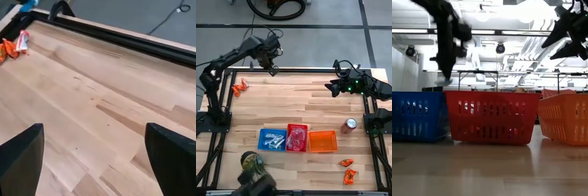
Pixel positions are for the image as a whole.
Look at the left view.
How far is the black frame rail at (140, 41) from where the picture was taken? 43.4 centimeters
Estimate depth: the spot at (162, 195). 28.7 centimeters
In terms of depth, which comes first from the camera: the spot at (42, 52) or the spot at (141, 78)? the spot at (141, 78)
